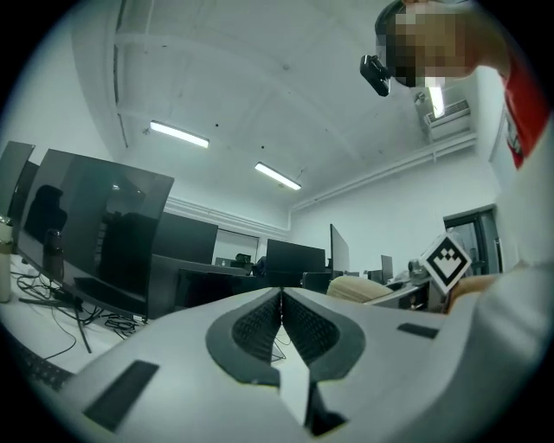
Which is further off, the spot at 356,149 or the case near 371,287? The spot at 356,149 is the more distant one.
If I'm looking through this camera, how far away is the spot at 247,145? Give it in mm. Maybe 2660 mm.
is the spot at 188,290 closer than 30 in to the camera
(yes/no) yes
